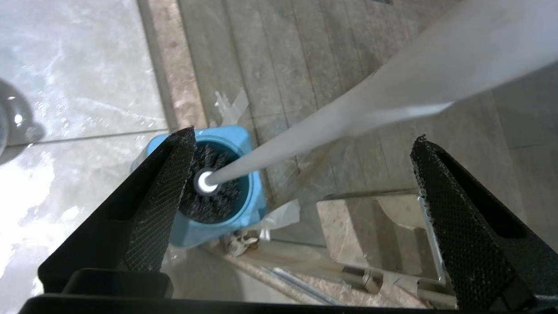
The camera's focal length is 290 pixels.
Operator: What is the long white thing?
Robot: It is the handle of a brush with dark bristles.
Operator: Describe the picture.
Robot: Two black gripper fingers frame a view down onto a white-handled brush standing in a blue holder on a tiled floor.
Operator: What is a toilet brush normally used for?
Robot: Scrubbing toilet bowls clean.
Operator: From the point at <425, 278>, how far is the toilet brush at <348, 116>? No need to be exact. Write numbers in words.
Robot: twelve centimetres
